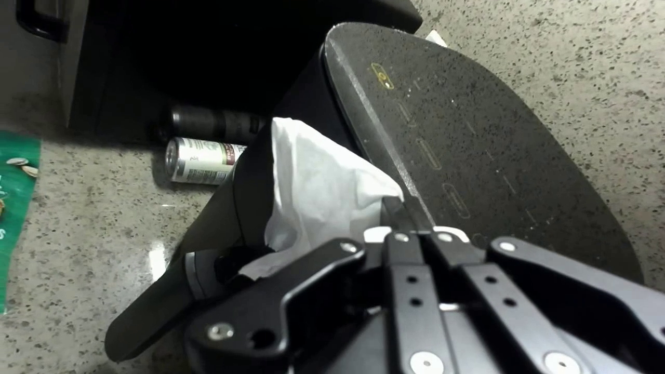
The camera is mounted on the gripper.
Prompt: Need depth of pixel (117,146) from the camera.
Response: 17.6 inches.

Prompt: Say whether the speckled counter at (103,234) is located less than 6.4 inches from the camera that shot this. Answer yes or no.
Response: No.

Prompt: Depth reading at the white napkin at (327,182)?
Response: 6.7 inches.

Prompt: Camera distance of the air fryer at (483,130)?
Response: 11.3 inches.

